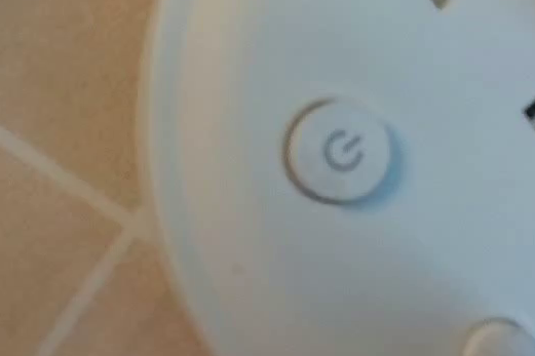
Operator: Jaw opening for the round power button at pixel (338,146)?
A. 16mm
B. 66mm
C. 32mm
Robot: A.
